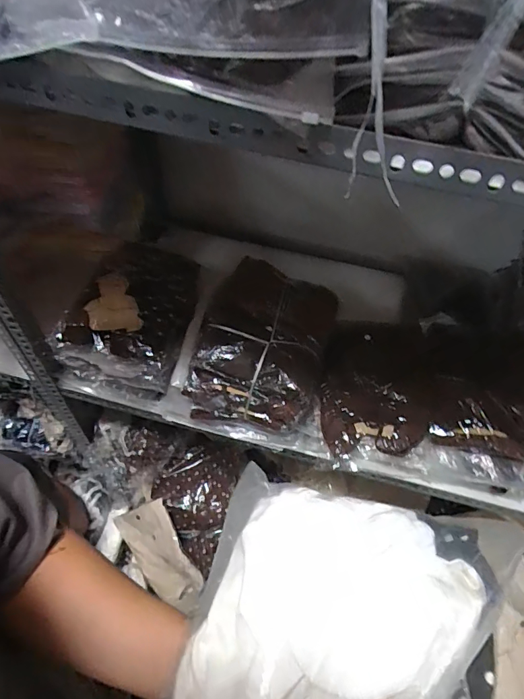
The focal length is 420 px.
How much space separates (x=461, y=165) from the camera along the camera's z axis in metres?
0.332

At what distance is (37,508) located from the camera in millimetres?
353

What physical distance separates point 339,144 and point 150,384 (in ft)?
2.085

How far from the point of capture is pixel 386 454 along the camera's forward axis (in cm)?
79.9

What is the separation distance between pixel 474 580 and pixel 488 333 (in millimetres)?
749

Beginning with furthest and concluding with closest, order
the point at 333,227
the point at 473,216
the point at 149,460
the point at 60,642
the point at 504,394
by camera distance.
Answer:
the point at 333,227 > the point at 473,216 > the point at 149,460 > the point at 504,394 > the point at 60,642

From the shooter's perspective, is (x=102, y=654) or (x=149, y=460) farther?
(x=149, y=460)

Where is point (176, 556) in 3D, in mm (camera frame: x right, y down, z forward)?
(-214, 517, 1057)

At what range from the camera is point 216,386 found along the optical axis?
782 millimetres

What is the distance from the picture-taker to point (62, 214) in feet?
3.584

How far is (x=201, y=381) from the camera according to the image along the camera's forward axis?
0.790 metres

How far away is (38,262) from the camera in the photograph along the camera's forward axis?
113.9cm

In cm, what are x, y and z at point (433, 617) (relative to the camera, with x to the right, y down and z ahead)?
(9.5, 14.9, 23.5)

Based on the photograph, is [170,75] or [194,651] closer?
[194,651]

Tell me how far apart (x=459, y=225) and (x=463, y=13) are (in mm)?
1087

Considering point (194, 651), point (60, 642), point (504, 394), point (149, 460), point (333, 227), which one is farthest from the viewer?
point (333, 227)

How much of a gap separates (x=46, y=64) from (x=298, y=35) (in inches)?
8.35

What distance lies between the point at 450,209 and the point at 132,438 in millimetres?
1112

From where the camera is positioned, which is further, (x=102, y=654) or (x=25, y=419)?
(x=25, y=419)

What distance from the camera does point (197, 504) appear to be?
3.683 feet

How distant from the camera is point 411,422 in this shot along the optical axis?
2.600ft

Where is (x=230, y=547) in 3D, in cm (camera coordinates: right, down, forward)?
(-2.6, 15.8, 33.9)

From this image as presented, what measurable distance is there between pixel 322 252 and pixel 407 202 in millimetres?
307
